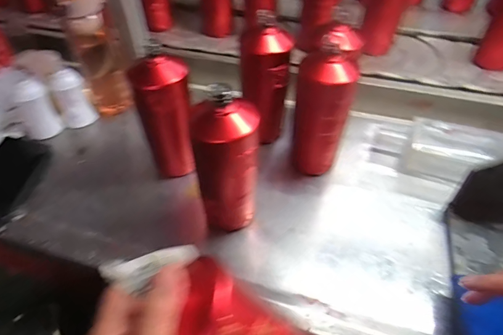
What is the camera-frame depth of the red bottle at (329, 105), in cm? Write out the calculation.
Edge pixels: (337, 43), (300, 172)
Physical size across the line of sight: about 19.3 cm
Size in pixels = sqrt((337 - 300)^2 + (172 - 43)^2) = 134 px
Focal length: about 360 px
Depth = focal length * physical size / size in pixels = 360 * 19.3 / 134 = 51.9 cm
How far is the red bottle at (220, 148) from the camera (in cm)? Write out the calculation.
Edge pixels: (226, 84), (221, 230)
Physical size across the line of sight: about 18.5 cm
Size in pixels = sqrt((226 - 221)^2 + (230 - 84)^2) = 146 px
Depth = focal length * physical size / size in pixels = 360 * 18.5 / 146 = 45.6 cm
